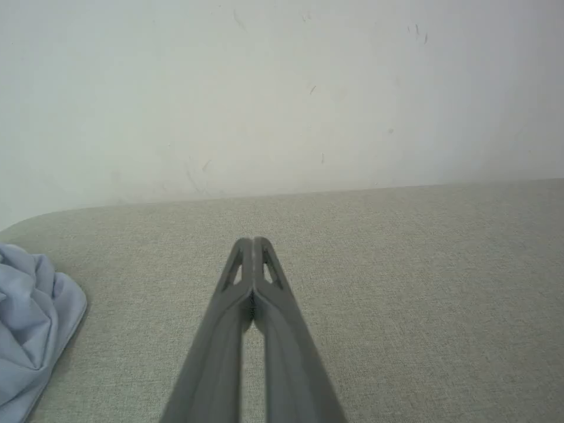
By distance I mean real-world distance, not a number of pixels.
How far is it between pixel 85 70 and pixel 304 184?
0.438m

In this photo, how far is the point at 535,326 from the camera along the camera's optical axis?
241mm

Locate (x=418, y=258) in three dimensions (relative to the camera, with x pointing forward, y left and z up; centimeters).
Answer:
(30.9, -13.9, -4.8)

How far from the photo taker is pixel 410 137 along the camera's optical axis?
57.9cm

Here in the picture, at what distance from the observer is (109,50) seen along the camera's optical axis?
425 mm

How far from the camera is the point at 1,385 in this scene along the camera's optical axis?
0.570 feet

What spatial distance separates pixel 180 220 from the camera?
1.271 feet

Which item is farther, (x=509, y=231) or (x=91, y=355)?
(x=509, y=231)

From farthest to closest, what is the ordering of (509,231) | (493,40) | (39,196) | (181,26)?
(39,196)
(493,40)
(181,26)
(509,231)

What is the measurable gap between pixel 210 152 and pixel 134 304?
1.141 ft

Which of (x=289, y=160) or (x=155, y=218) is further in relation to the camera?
(x=289, y=160)

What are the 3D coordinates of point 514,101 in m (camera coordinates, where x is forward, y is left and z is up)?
(0.560, -0.440, 0.208)

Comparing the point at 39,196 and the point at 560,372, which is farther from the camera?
the point at 39,196

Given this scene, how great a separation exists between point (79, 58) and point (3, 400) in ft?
1.529

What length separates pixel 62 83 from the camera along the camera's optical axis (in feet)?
1.450

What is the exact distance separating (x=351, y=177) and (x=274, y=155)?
0.169 m

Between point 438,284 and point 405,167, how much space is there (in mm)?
390

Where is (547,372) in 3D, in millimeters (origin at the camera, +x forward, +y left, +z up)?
(211, -189, -115)

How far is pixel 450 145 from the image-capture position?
600mm

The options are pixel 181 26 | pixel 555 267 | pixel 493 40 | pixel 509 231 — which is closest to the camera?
pixel 555 267

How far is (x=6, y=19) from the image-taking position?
377 millimetres

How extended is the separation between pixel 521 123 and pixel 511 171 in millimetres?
113

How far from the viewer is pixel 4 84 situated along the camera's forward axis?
1.405 feet
